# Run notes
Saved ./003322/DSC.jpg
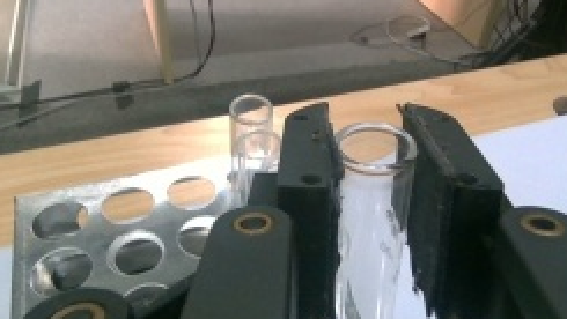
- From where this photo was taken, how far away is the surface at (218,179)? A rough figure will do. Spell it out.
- twenty centimetres
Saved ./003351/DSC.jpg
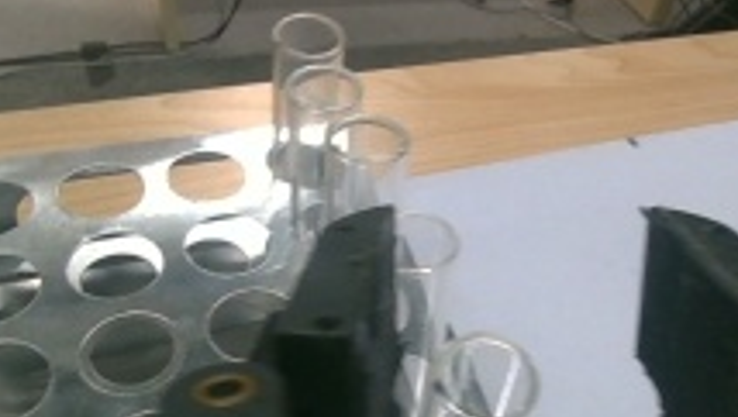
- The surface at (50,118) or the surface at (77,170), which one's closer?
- the surface at (77,170)
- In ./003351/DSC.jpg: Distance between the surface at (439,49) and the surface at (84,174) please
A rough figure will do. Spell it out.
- one hundred fifty-four centimetres
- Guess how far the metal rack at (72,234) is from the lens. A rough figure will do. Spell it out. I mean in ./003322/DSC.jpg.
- eighteen centimetres
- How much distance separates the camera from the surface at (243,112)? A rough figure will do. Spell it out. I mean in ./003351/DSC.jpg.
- thirty-five centimetres
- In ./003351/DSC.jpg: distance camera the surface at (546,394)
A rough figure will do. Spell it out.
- twenty-three centimetres
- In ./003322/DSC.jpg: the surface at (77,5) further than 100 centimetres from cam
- yes
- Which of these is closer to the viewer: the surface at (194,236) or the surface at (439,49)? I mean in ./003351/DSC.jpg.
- the surface at (194,236)
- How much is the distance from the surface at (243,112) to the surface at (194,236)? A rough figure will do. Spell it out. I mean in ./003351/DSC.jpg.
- nineteen centimetres
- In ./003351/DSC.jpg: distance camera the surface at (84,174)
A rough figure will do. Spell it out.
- eighteen centimetres
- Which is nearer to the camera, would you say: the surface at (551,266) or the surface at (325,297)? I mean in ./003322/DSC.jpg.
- the surface at (551,266)
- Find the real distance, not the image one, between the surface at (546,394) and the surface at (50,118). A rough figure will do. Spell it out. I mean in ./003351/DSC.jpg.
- twenty-four centimetres
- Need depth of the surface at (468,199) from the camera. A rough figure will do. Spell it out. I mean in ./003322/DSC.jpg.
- eight centimetres
